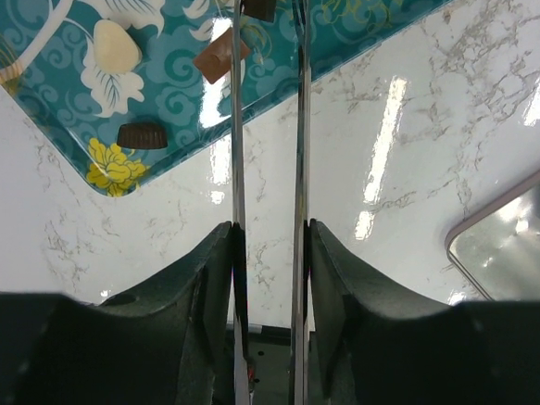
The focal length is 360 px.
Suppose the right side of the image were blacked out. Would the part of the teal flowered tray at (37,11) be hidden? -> no
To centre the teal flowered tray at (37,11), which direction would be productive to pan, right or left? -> left
